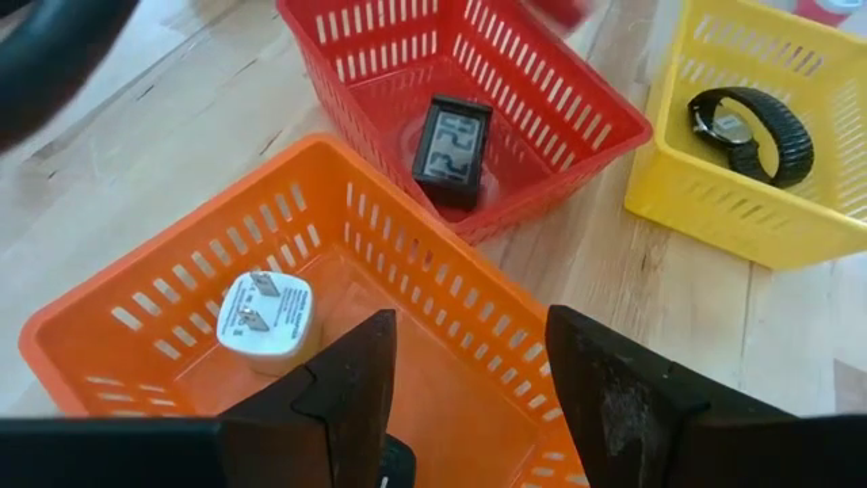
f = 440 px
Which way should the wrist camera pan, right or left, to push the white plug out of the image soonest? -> right
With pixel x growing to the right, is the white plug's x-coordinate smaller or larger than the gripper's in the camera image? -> smaller
